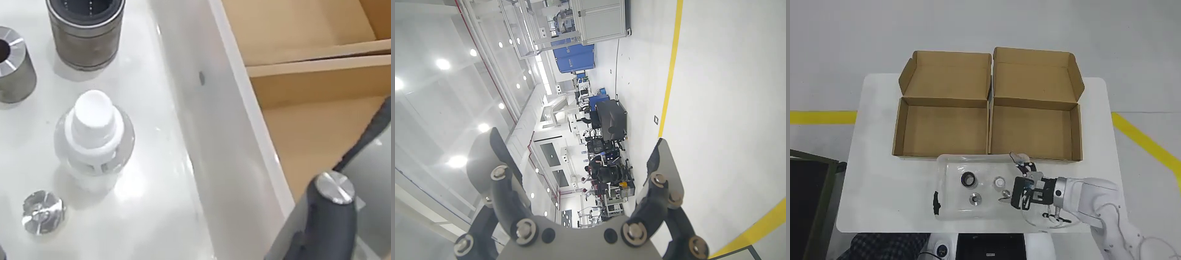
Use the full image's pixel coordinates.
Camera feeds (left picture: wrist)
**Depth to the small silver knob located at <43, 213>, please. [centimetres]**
20.2 cm.

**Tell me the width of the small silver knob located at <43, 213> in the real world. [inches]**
0.9 in.

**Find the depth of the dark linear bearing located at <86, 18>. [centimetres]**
22.3 cm.

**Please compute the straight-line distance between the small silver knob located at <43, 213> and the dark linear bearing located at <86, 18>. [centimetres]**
11.9 cm.

